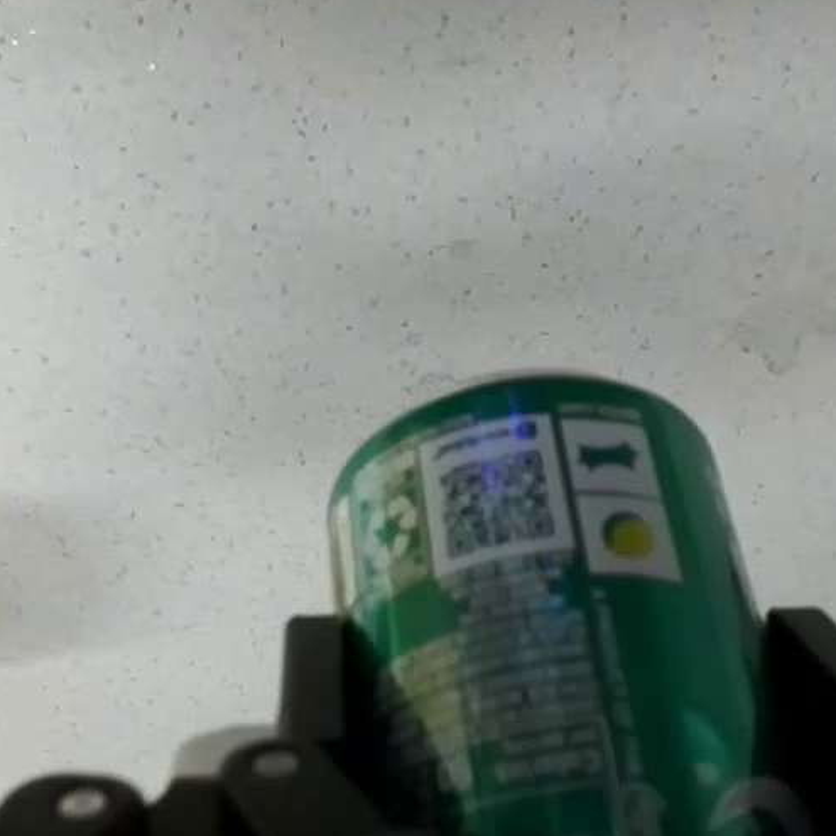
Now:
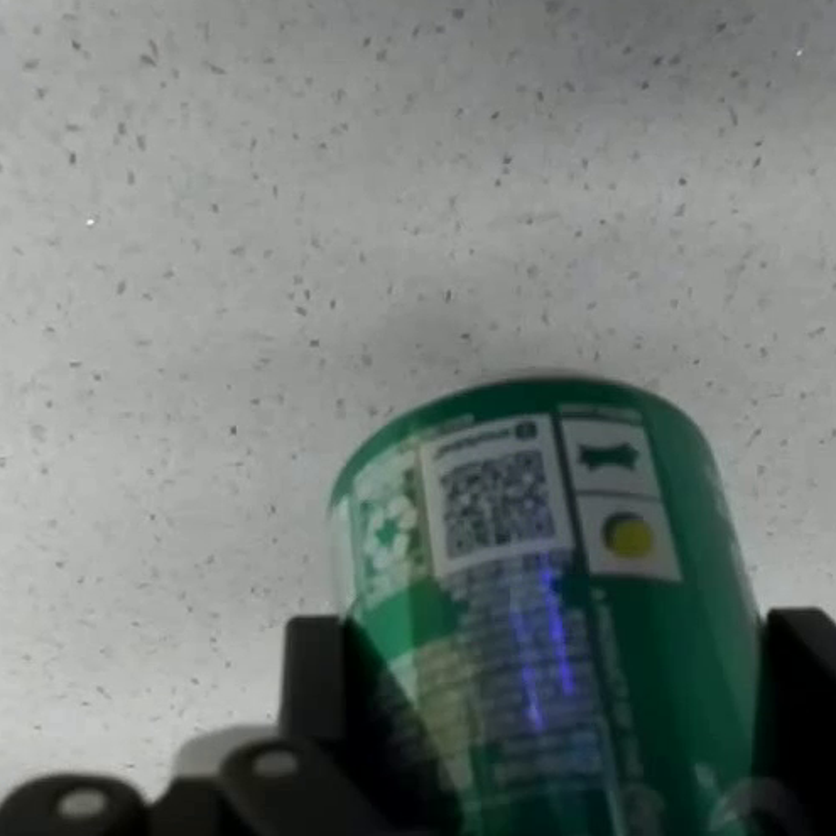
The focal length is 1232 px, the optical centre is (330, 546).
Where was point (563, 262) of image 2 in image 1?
[489, 95]
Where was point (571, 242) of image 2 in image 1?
[494, 79]
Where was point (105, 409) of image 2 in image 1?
[162, 211]
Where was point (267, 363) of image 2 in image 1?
[278, 175]
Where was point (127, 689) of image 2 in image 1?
[177, 440]
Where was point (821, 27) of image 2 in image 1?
out of view
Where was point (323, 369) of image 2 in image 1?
[318, 178]
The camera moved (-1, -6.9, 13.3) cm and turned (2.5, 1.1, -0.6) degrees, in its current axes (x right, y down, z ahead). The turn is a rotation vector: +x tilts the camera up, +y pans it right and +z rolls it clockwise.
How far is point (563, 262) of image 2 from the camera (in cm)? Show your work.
Same point in image 1: (489, 95)
Lens distortion: small
Corrected for the turn = (489, 95) rotated by (-2.5, -1.1, 0.6) degrees = (467, 158)
Parallax in y = 158 - 262 = -104 px
Pixels from centre = 158 - 546 = -388 px
Depth = (focal length * move down - pixels from centre * move ahead) / parallax = (1232 * (-6.9) - (-388) * 13.3) / (-104) = (-8500.8 - (-5160.4)) / (-104) = -3340.4 / (-104) = 32.1 cm
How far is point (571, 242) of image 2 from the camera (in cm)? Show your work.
Same point in image 1: (494, 79)
Lens distortion: small
Corrected for the turn = (494, 79) rotated by (-2.5, -1.1, 0.6) degrees = (472, 142)
Parallax in y = 142 - 242 = -100 px
Pixels from centre = 142 - 546 = -404 px
Depth = (focal length * move down - pixels from centre * move ahead) / parallax = (1232 * (-6.9) - (-404) * 13.3) / (-100) = (-8500.8 - (-5373.2)) / (-100) = -3127.6 / (-100) = 31.3 cm
